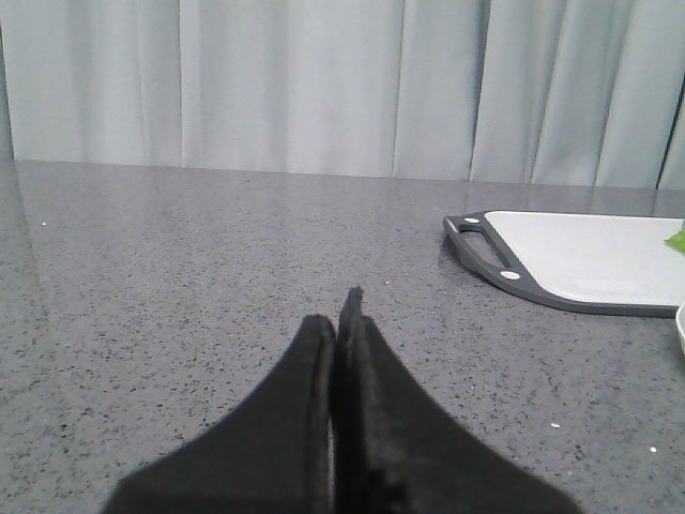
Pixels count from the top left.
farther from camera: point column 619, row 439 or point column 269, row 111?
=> point column 269, row 111
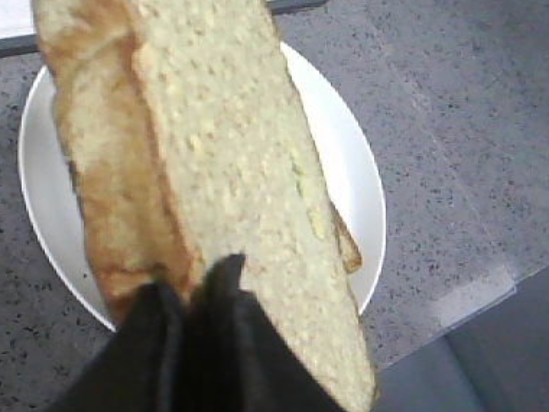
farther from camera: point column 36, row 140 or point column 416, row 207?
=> point column 416, row 207
